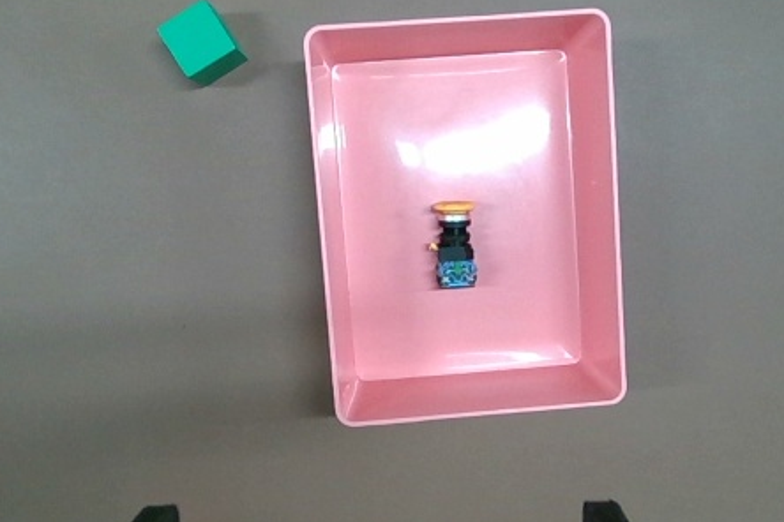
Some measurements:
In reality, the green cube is 5.1 centimetres wide.
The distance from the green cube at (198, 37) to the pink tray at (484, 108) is 25.6 centimetres.
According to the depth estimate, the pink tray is 63.1 centimetres from the camera.
